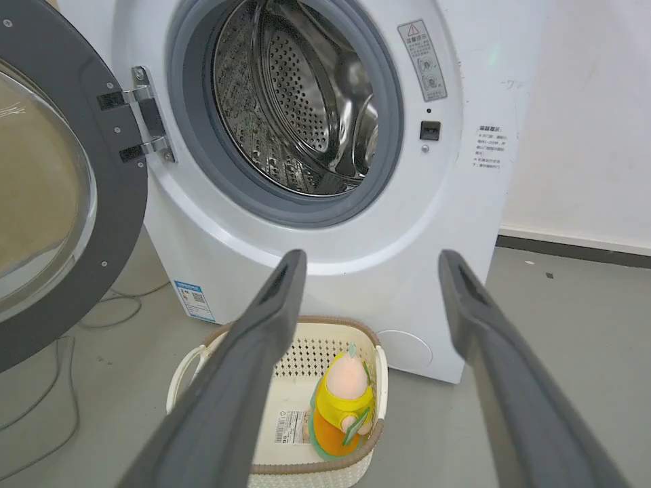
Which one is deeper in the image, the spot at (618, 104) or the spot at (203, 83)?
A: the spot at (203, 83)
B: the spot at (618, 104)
B

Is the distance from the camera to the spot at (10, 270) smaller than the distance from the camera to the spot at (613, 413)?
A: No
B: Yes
B

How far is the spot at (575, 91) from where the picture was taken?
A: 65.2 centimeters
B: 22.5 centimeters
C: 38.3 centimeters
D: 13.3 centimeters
A

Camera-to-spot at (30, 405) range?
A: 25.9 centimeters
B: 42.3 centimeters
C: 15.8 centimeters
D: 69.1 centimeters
D

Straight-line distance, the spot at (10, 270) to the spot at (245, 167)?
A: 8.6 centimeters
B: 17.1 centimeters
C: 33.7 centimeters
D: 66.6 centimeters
C

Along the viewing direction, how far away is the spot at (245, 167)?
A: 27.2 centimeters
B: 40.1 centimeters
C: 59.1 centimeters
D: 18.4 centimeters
C

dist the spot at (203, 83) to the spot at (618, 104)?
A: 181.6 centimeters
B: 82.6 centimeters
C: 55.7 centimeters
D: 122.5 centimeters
B

